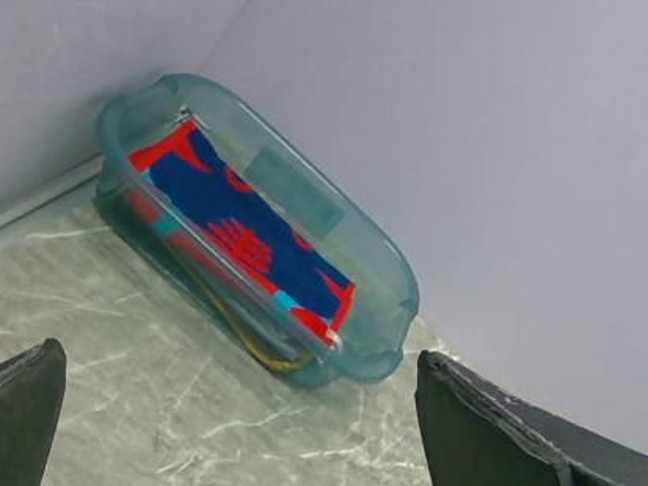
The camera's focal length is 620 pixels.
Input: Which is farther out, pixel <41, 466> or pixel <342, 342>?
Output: pixel <342, 342>
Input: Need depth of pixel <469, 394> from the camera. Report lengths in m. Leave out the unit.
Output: 0.115
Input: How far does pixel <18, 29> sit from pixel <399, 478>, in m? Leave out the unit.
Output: 0.518
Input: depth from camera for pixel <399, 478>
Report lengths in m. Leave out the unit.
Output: 0.615
